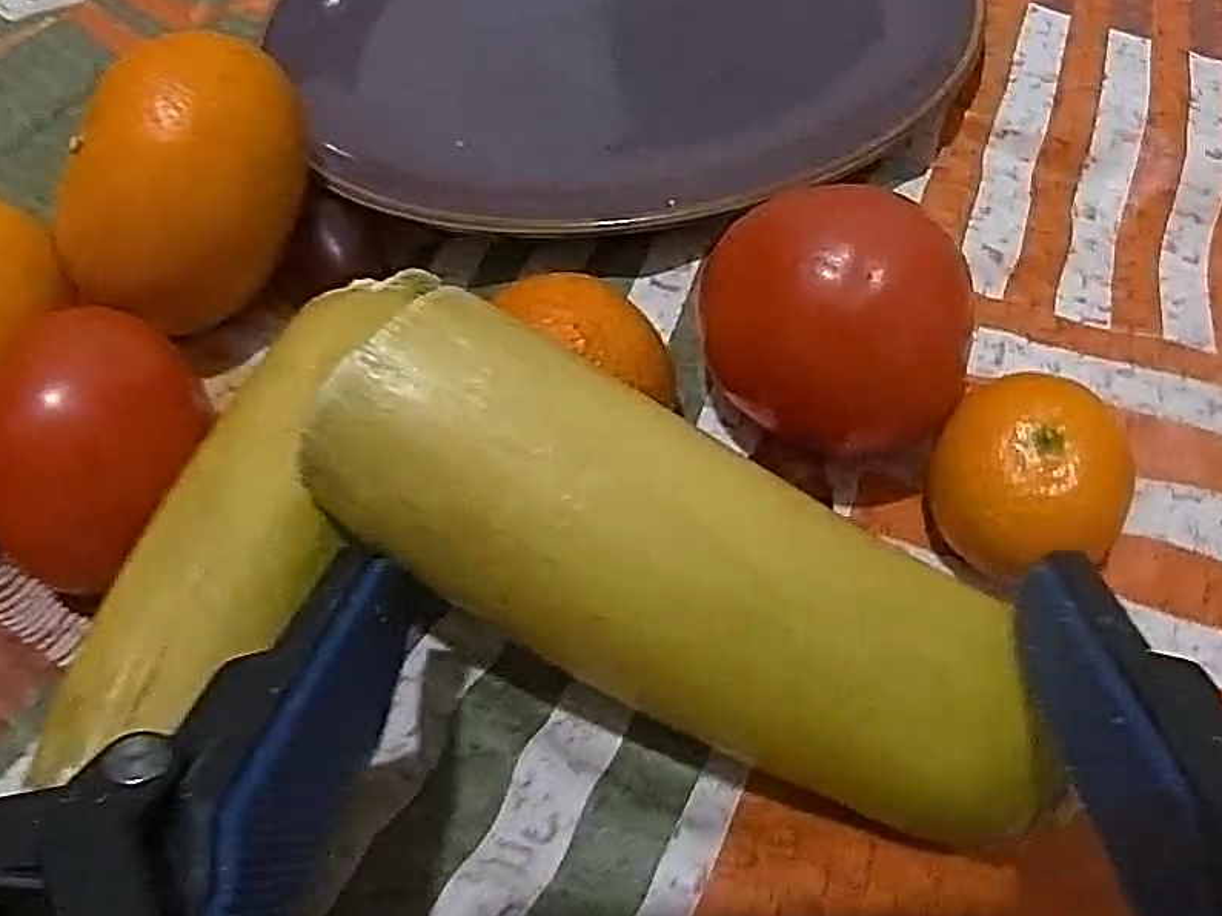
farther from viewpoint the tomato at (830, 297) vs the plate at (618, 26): the plate
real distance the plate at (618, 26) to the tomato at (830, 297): 5 in
